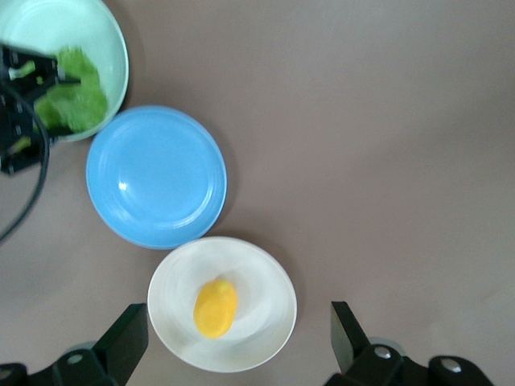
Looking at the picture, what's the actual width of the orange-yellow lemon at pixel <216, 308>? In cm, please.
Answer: Probably around 5.9 cm.
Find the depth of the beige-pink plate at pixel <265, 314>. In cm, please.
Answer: Approximately 48.3 cm.
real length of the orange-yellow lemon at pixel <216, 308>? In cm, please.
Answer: Around 8.3 cm, longest side.
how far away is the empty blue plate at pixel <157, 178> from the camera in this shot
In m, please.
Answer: Looks like 0.441 m.
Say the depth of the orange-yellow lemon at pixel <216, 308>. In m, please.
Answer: Its depth is about 0.426 m.
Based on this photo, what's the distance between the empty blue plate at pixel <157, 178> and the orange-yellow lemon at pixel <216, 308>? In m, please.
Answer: 0.199 m or so.
